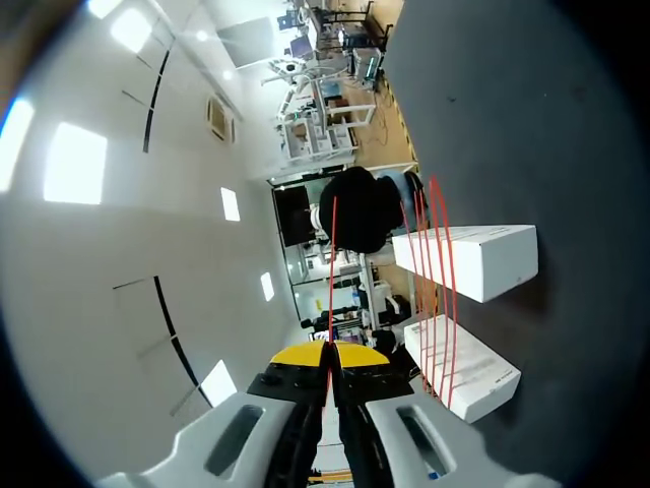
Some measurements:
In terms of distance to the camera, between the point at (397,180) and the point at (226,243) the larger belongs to the point at (226,243).
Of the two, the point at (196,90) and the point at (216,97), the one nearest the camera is the point at (196,90).
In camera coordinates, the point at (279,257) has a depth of 605 cm.
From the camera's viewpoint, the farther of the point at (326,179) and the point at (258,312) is the point at (326,179).
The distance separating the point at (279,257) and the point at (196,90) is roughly 479 cm.
